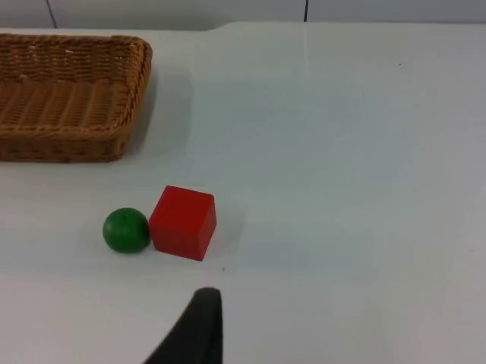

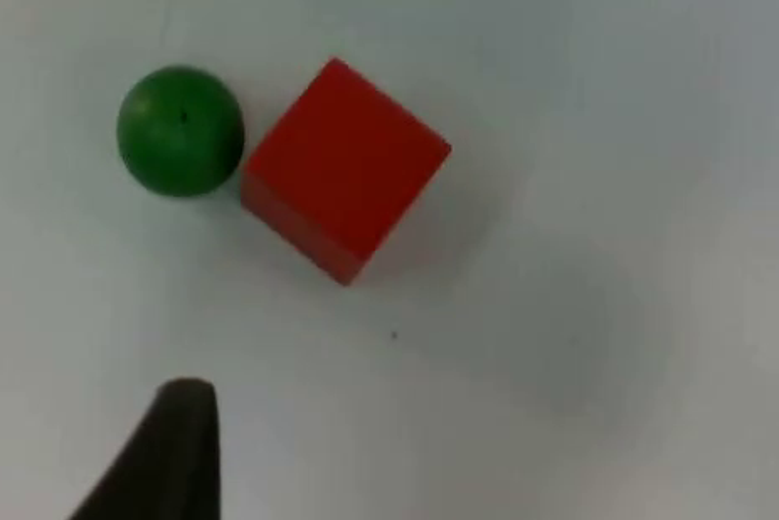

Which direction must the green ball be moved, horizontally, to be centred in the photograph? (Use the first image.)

right

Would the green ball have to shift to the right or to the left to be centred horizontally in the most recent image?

right

